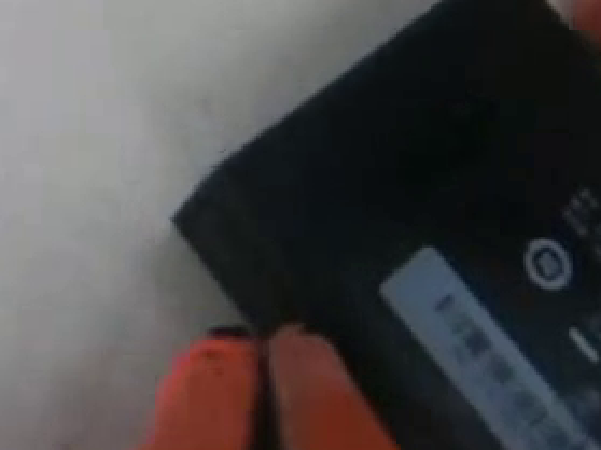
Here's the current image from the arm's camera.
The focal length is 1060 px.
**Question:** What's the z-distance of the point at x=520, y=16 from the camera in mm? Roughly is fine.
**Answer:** 141 mm

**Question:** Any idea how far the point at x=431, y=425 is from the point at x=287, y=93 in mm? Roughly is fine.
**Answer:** 54 mm

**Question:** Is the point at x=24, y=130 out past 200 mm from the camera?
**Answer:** no

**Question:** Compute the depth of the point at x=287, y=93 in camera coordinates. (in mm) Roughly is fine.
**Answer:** 154 mm

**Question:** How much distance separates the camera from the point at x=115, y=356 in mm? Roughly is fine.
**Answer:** 139 mm

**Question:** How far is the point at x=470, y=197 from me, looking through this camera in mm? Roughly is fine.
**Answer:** 131 mm

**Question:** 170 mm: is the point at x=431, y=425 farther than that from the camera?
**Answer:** no

